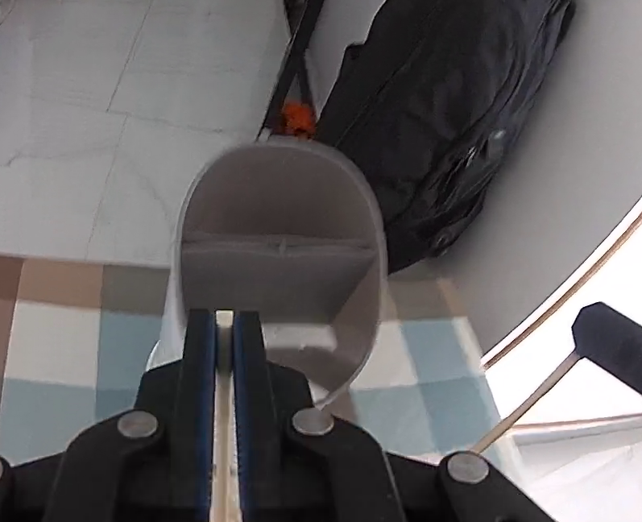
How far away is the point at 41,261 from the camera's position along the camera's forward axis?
0.340m

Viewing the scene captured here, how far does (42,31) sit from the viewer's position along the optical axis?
122.6cm

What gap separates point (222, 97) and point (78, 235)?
65.8 cm

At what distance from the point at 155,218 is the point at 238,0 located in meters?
1.337

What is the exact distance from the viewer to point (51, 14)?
130.0 centimetres

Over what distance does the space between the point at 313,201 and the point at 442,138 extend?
10.73 inches

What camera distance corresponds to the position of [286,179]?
0.261 metres

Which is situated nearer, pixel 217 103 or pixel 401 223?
pixel 401 223

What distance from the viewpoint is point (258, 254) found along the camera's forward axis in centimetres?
24.6

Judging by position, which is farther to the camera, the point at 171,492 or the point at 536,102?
the point at 536,102

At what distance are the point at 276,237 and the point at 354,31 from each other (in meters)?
1.018

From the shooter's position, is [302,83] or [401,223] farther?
[302,83]

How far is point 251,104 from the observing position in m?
1.357

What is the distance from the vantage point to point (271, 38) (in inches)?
66.68

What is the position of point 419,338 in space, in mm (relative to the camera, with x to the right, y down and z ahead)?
(91, 71, 444)

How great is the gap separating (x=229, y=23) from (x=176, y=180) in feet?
3.071

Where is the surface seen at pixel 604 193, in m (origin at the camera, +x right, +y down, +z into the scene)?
(0.275, -0.054, 0.417)

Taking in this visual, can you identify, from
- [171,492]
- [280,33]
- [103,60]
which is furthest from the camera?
[280,33]

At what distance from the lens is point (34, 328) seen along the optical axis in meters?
0.306

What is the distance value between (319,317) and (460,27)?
32.7 centimetres

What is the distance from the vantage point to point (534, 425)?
0.851 m

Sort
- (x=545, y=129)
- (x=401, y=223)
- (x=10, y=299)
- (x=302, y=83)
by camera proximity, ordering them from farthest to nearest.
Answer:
1. (x=302, y=83)
2. (x=401, y=223)
3. (x=545, y=129)
4. (x=10, y=299)

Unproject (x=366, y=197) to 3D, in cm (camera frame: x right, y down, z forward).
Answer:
(2.5, -3.4, 26.7)
